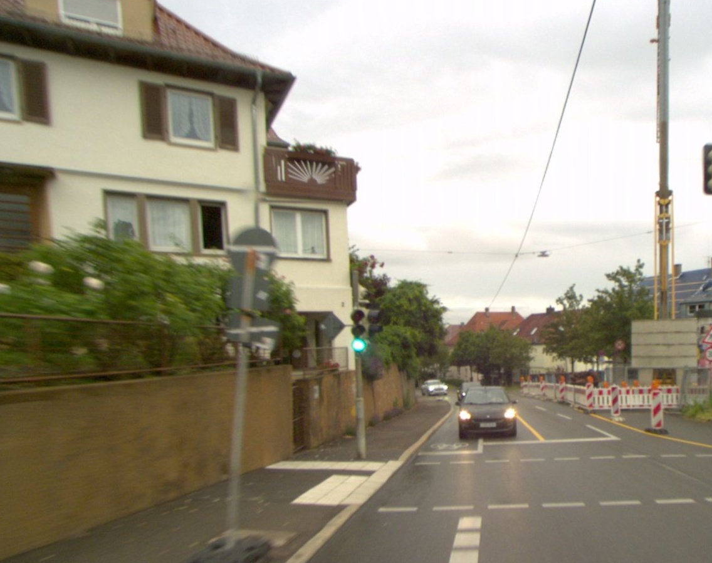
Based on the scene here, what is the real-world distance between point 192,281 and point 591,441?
10.1m

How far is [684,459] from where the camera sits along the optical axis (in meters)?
10.1

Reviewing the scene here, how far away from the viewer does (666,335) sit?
82.6 ft

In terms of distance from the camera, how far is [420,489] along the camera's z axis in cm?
879

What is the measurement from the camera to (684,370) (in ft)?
80.8

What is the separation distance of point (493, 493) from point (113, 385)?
530 cm

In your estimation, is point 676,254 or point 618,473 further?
point 676,254

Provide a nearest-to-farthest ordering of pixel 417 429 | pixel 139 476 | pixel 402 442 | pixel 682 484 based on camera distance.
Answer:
1. pixel 139 476
2. pixel 682 484
3. pixel 402 442
4. pixel 417 429

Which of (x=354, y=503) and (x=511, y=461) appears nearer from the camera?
(x=354, y=503)

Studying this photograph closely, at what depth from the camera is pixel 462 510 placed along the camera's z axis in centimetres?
717

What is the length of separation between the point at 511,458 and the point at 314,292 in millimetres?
8095

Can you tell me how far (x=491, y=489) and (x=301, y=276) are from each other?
10325 mm

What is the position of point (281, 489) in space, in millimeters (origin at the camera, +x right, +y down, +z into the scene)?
(-1113, 3220, 8907)

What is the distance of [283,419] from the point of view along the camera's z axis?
11387mm

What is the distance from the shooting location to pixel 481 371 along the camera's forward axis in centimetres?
7694

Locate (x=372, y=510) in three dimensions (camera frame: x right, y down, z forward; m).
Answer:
(0.23, 3.07, 7.46)

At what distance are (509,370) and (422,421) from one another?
167ft

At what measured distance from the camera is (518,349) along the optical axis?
5976cm

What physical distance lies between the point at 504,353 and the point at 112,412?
5683 centimetres

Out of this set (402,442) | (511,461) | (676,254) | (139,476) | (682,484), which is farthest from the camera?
(676,254)

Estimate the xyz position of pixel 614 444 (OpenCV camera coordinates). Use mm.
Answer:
(6278, 3859, 12515)

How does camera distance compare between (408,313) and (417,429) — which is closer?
(417,429)

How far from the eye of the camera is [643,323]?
2598 centimetres
